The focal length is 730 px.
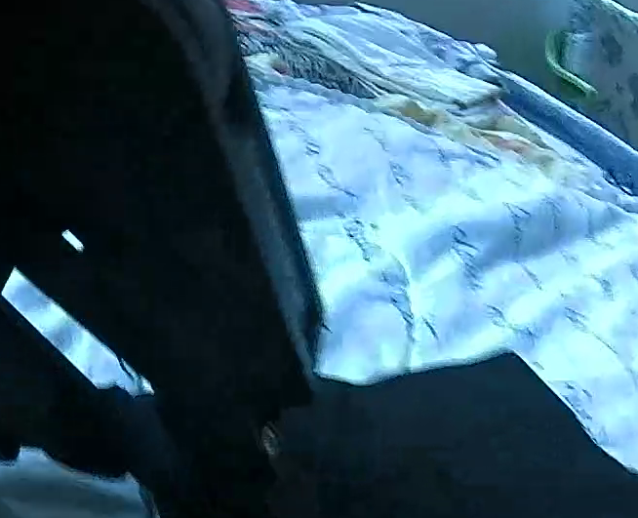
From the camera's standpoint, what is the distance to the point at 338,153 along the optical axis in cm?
49.5

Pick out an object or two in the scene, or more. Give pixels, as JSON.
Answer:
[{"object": "pants", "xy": [475, 487]}]

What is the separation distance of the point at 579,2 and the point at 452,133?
175.3 centimetres

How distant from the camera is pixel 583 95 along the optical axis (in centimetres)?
217.2

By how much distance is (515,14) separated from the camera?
235.7 cm

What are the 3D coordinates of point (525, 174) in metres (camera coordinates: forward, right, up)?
(0.665, 0.191, 0.084)

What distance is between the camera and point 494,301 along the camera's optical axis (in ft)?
1.289

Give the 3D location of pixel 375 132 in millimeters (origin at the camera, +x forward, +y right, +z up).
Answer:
(566, 44, 100)

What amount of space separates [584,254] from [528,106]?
0.986 meters

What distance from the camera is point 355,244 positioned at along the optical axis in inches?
15.09

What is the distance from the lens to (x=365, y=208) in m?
0.434

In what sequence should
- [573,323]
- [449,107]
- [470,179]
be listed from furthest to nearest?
[449,107] > [470,179] > [573,323]

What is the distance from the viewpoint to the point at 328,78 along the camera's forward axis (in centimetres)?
91.8

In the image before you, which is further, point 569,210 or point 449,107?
point 449,107

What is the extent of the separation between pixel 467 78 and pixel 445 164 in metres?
0.620

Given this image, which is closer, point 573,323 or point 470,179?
point 573,323

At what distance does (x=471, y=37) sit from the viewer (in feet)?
7.691

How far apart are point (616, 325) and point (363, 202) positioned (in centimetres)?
17.3
